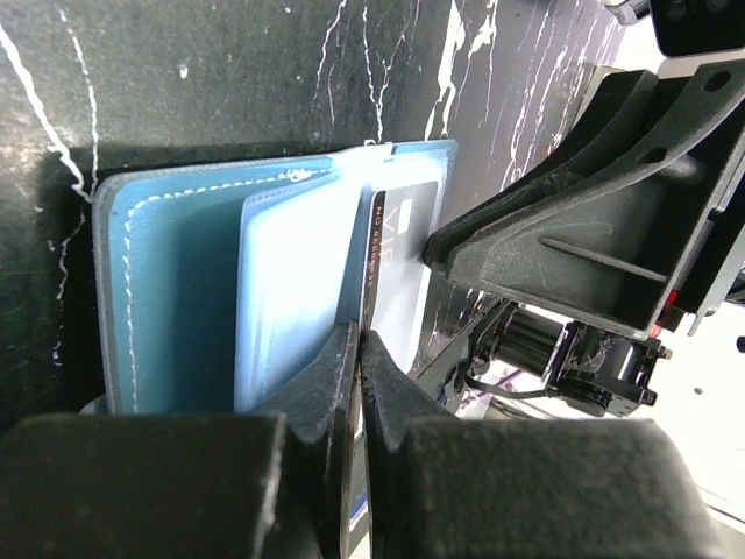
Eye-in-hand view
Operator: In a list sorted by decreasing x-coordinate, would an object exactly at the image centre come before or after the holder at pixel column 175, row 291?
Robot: before
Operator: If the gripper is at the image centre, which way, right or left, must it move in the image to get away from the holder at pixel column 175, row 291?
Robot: right
